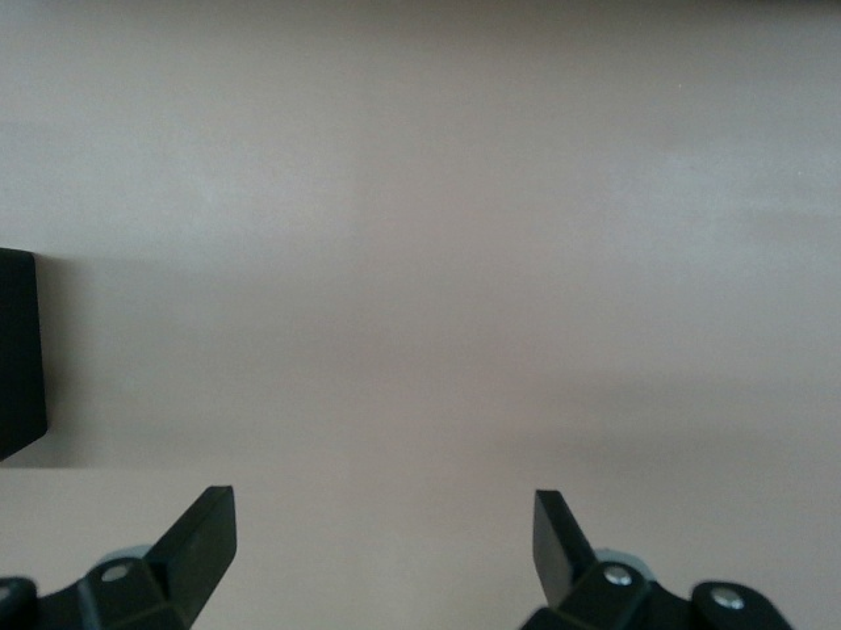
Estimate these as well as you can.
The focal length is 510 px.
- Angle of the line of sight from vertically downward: 6°
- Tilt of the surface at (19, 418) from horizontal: 84°
